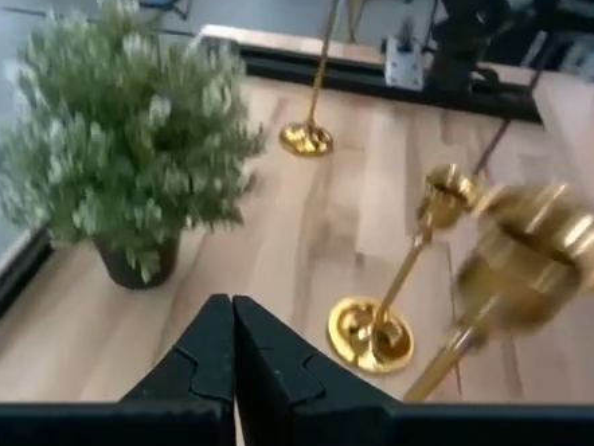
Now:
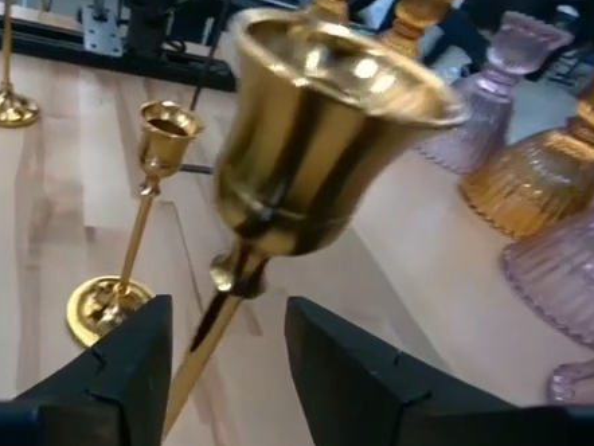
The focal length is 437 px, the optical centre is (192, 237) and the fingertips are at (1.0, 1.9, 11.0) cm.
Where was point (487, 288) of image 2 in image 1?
out of view
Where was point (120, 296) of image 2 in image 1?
[377, 321]
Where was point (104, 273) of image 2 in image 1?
[366, 296]
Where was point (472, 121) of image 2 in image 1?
out of view
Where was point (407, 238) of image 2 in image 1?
out of view
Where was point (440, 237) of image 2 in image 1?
out of view
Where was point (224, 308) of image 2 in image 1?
[443, 356]
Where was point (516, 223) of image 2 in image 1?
out of view
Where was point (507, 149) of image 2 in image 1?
out of view
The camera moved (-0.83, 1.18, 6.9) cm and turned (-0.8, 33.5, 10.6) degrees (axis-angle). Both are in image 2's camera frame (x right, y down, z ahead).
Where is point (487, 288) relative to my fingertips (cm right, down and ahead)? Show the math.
Match in image 1: out of view, so can't triangulate
Estimated depth ≈ 19.7 cm
Right of the camera ≈ 13.5 cm
Down from the camera ≈ 2.3 cm
From the fingertips = (right, down, depth) - fingertips = (13.5, 2.3, 19.7) - (1.0, 1.9, 11.0) = (12.5, 0.4, 8.7) cm
Between the fingers? no
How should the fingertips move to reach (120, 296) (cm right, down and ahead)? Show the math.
Match in image 1: (377, 321)
Lens distortion: small
Corrected for the turn = (377, 321) rotated by (0.8, -33.5, -10.6) degrees = (123, 299)
Disparity in x = 123 - 120 = 3 px, too small to triangulate
Estimated depth ≈ 30.9 cm
Right of the camera = (x - centre x) · depth / focal length = (120 - 192) · 30.9 / 437 = -5.1 cm
Down from the camera = (y - centre y) · depth / focal length = (296 - 237) · 30.9 / 437 = 4.2 cm
From the fingertips = (right, down, depth) - fingertips = (-5.1, 4.2, 30.9) - (1.0, 1.9, 11.0) = (-6.1, 2.3, 19.9) cm
Between the fingers? no
